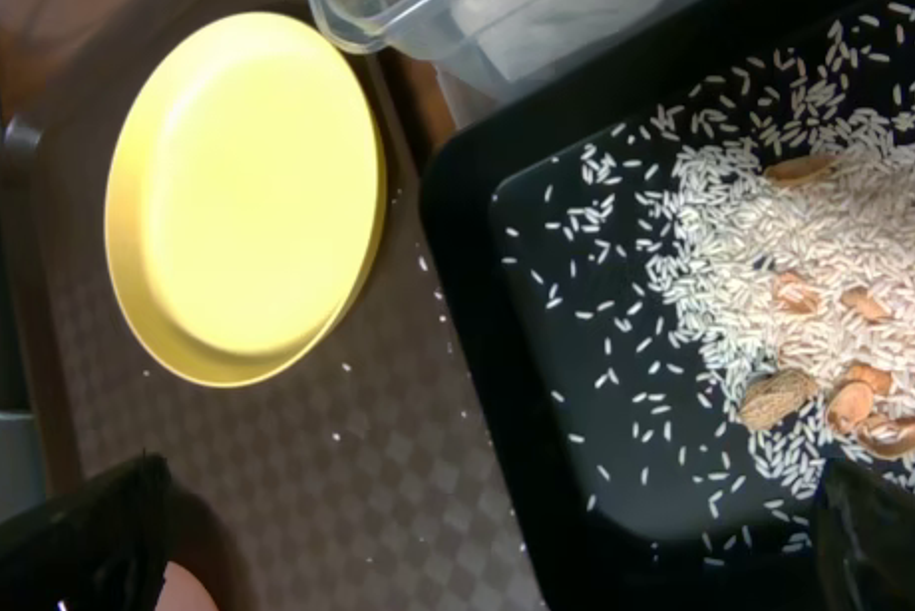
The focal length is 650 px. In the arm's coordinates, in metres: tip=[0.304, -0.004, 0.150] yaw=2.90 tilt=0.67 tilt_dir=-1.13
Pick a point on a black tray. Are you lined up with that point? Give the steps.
Black tray: at (631, 584)
Spot straight below the gripper: (680, 403)
Error right in the picture ≈ -0.018 m
Error up in the picture ≈ -0.067 m
Picture right, in the arm's axes = (cos(yaw), sin(yaw)) = (cos(2.90), sin(2.90)) = (-0.971, 0.239)
Picture up, in the arm's axes = (-sin(yaw), cos(yaw)) = (-0.239, -0.971)
Move = error right · picture right + error up · picture up = -0.018 · (-0.971, 0.239) + (-0.067) · (-0.239, -0.971) = (0.033, 0.061) m
Goal = tip + move = (0.304, -0.004) + (0.033, 0.061) = (0.337, 0.057) m
Distance to move = √(0.033² + 0.061²) = 0.069 m
Lined up (within 0.02 m)? 0.069 ≥ 0.02, so no
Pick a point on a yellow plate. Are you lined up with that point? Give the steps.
Yellow plate: at (245, 186)
Spot straight below the gripper: (680, 403)
Error right in the picture ≈ -0.215 m
Error up in the picture ≈ 0.098 m
Picture right, in the arm's axes = (cos(yaw), sin(yaw)) = (cos(2.90), sin(2.90)) = (-0.971, 0.239)
Picture up, in the arm's axes = (-sin(yaw), cos(yaw)) = (-0.239, -0.971)
Move = error right · picture right + error up · picture up = -0.215 · (-0.971, 0.239) + 0.098 · (-0.239, -0.971) = (0.185, -0.147) m
Goal = tip + move = (0.304, -0.004) + (0.185, -0.147) = (0.489, -0.151) m
Distance to move = √(0.185² + (-0.147)²) = 0.236 m
Lined up (within 0.02 m)? 0.236 ≥ 0.02, so no
